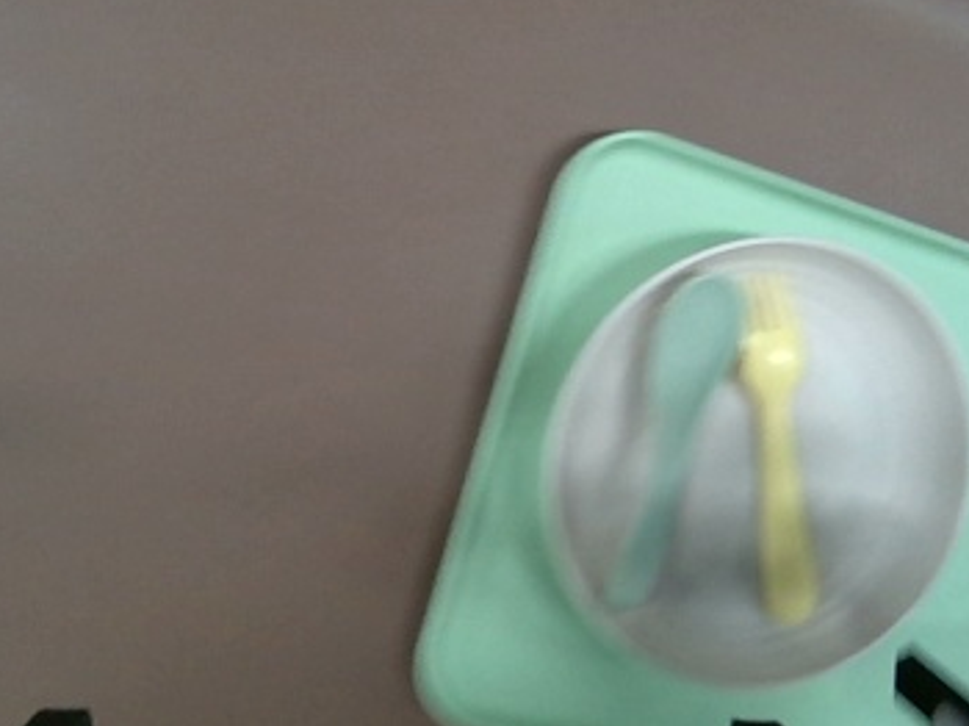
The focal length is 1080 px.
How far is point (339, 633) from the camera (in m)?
0.451
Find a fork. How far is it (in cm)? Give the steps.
Location: (776, 358)
Opposite edges: (767, 275), (785, 621)
Size in pixels = sqrt((785 - 767)^2 + (621 - 275)^2) = 346 px
Physical size: about 15.2 cm
Distance from the camera = focal length * physical size / size in pixels = 1080 * 15.2 / 346 = 47.4 cm
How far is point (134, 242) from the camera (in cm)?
41.6
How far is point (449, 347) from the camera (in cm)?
44.6
